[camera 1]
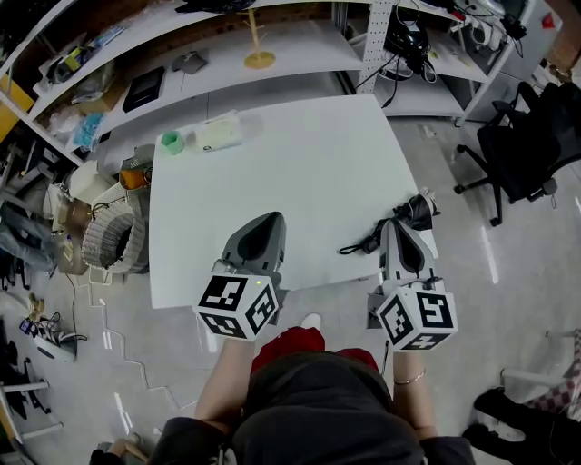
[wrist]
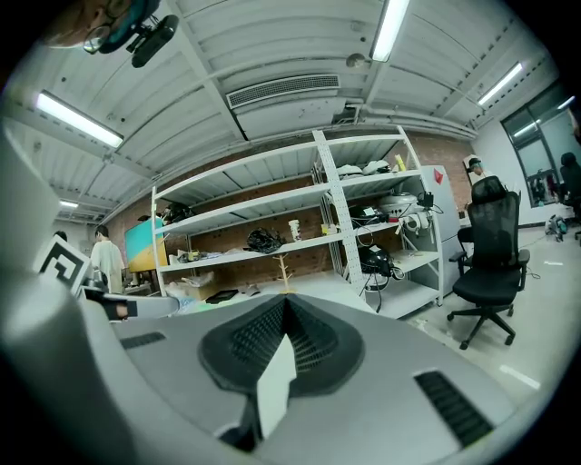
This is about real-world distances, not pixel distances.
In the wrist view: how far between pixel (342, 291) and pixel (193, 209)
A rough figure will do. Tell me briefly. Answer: Around 223 cm, point to point.
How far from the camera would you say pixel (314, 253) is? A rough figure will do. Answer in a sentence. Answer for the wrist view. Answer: That's 172 cm.
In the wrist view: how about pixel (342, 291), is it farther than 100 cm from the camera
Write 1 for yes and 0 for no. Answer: 0
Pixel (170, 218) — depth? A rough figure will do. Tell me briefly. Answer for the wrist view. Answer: Close to 116 cm.
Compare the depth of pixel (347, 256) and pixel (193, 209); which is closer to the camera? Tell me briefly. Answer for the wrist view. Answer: Should be pixel (347, 256).
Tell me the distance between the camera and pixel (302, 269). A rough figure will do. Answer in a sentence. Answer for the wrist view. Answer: That's 171 cm.
